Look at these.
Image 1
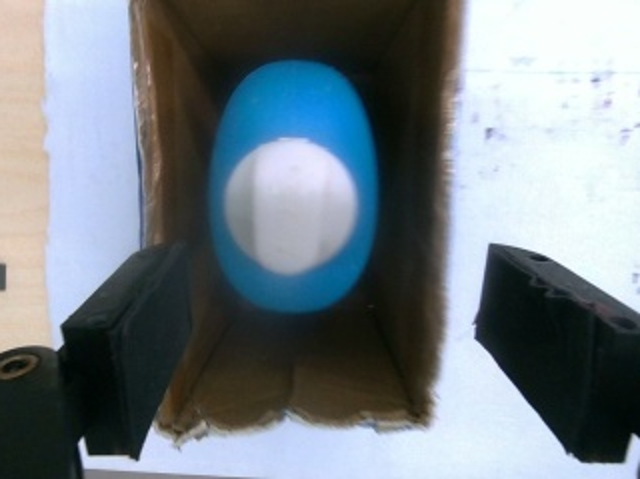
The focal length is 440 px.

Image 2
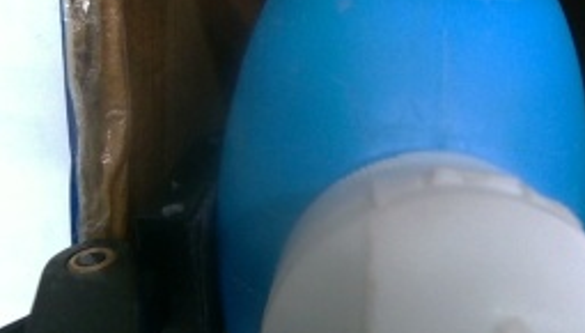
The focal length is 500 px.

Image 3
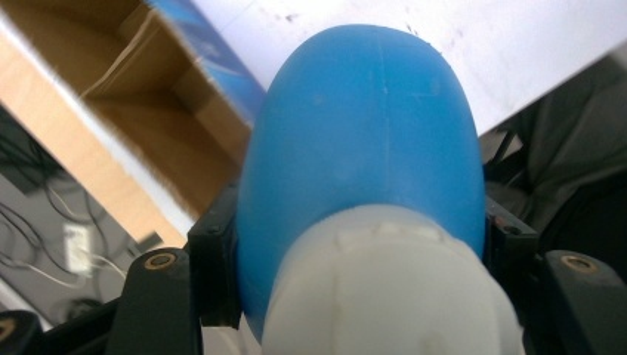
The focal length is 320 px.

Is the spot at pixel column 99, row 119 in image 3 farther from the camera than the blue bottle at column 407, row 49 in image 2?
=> Yes.
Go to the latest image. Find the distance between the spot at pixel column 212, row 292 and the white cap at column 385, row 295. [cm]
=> 4.7
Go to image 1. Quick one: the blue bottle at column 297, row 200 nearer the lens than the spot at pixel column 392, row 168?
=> Yes.
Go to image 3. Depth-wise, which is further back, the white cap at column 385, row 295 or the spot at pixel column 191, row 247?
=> spot at pixel column 191, row 247
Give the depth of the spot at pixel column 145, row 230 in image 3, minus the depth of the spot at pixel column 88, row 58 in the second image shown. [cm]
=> 43.4
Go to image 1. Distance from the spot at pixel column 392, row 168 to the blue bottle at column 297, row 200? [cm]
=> 10.3
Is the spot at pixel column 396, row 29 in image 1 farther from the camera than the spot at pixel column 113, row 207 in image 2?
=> Yes.
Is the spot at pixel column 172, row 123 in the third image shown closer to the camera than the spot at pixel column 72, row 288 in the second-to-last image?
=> No.
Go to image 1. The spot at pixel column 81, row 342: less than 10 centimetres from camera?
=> Yes.
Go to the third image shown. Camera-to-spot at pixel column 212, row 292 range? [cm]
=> 7.8
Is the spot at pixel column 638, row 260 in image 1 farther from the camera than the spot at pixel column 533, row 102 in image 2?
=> Yes.
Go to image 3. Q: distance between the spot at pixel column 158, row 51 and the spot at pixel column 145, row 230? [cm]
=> 31.1
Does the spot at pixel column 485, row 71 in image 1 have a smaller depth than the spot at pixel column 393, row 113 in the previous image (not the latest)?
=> No.
